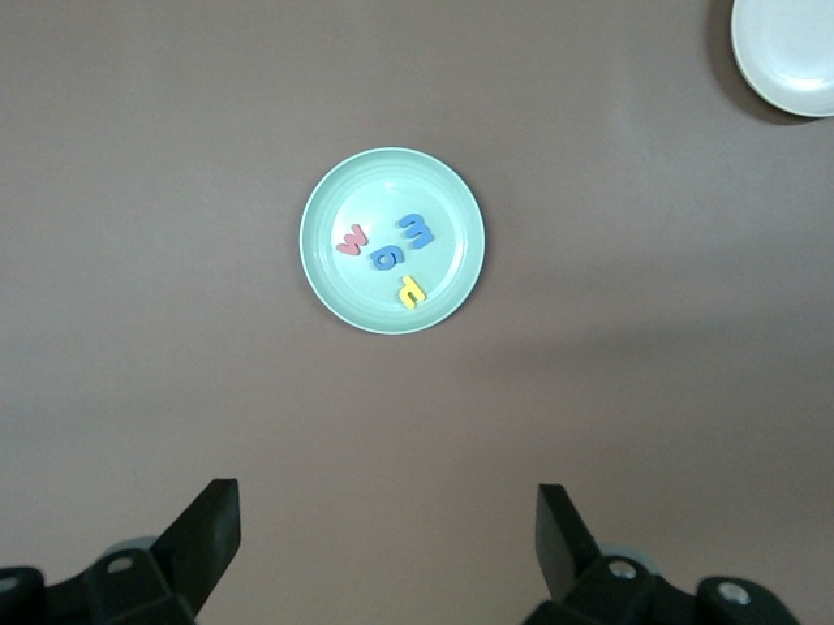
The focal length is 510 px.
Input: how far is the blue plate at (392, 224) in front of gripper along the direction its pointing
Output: Approx. 41.0 cm.
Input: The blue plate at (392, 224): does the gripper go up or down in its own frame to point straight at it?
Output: Up.
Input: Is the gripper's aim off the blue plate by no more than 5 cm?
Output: No.
